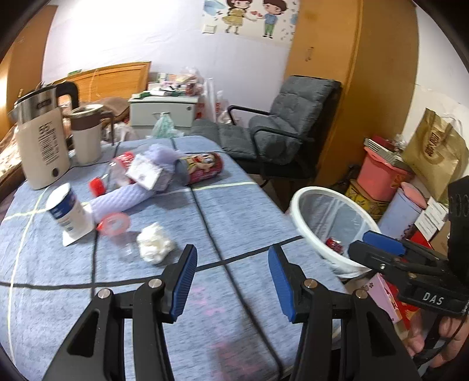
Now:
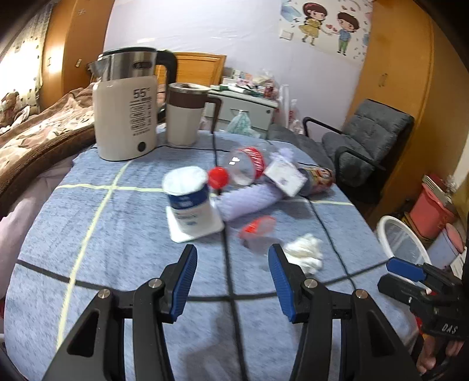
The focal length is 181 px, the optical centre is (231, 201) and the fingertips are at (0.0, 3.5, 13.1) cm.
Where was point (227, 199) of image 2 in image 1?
[94, 204]
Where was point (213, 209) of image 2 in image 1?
[87, 214]
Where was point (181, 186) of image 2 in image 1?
[53, 201]
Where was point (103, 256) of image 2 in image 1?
[26, 263]
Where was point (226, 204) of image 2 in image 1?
[93, 208]
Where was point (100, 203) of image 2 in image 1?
[26, 226]
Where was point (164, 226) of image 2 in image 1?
[60, 235]
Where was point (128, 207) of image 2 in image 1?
[41, 225]
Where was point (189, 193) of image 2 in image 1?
[56, 205]
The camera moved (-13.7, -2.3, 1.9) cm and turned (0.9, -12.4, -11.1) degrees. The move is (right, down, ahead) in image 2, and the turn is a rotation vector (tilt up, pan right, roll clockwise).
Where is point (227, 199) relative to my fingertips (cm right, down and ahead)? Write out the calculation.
In image 1: (94, 204)
Lens distortion: too large to triangulate
Depth by eye ≈ 21.4 cm
Right of the camera = (x − centre x) × depth ÷ focal length = (227 − 231) × 21.4 ÷ 181 = -0.5 cm
Down from the camera = (y − centre y) × depth ÷ focal length = (199 − 201) × 21.4 ÷ 181 = -0.2 cm
Offset = (right, down, depth) − fingertips = (-0.5, -0.2, 21.4) − (0.0, 3.5, 13.1) = (-0.5, -3.7, 8.3) cm
Is that point where the fingertips would close? no
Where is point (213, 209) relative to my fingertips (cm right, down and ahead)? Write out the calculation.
In image 1: (87, 214)
Lens distortion: too large to triangulate
Depth by eye ≈ 22.2 cm
Right of the camera = (x − centre x) × depth ÷ focal length = (213 − 231) × 22.2 ÷ 181 = -2.2 cm
Down from the camera = (y − centre y) × depth ÷ focal length = (209 − 201) × 22.2 ÷ 181 = 1.0 cm
Offset = (right, down, depth) − fingertips = (-2.2, 1.0, 22.2) − (0.0, 3.5, 13.1) = (-2.2, -2.5, 9.1) cm
Is that point where the fingertips would close? no
